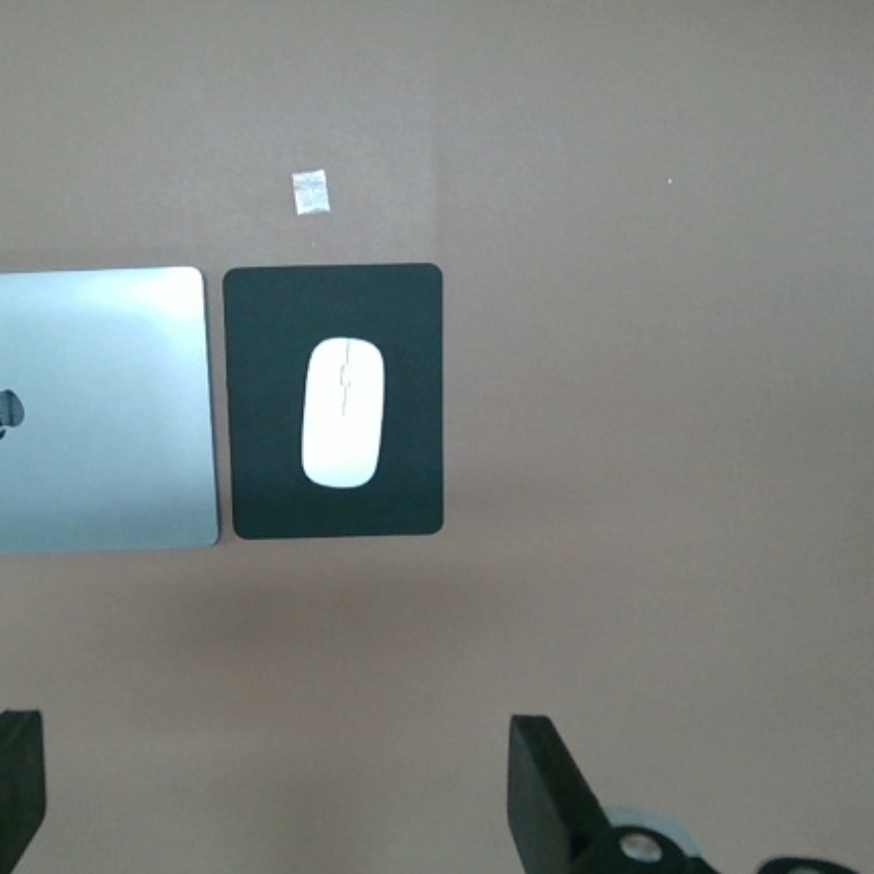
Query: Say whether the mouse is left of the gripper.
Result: Nope
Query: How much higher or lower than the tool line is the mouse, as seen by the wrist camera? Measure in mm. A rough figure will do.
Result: 41 mm up relative to the gripper axis.
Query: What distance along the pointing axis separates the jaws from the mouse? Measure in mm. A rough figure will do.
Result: About 437 mm.
